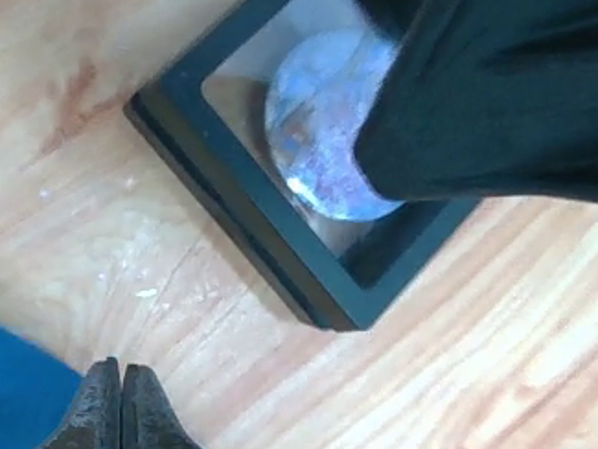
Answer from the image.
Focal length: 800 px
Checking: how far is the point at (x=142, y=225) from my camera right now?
Depth: 17.8 centimetres.
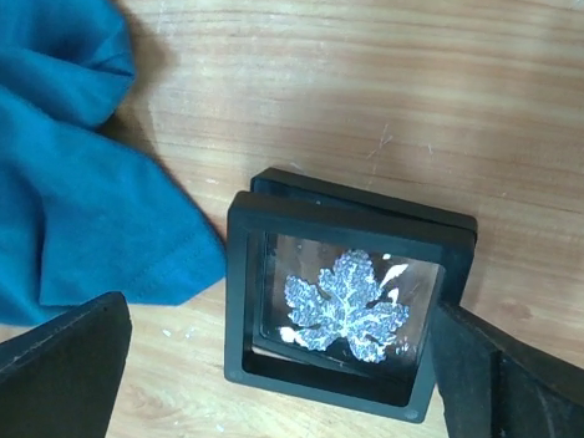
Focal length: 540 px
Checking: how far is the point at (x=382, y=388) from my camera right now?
Depth: 17.4 centimetres.
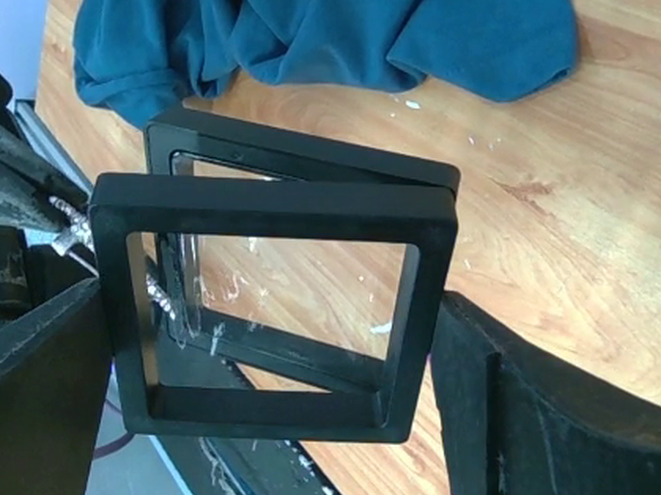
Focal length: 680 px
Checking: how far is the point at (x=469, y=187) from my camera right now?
Depth: 29.8 centimetres.
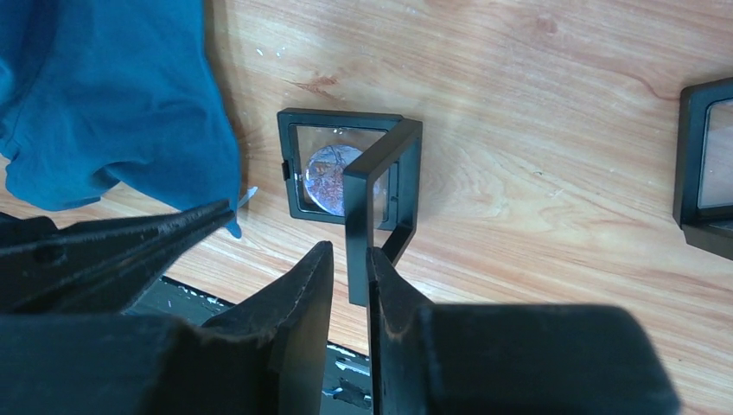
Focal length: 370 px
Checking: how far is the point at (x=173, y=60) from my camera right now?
Depth: 20.8 centimetres.
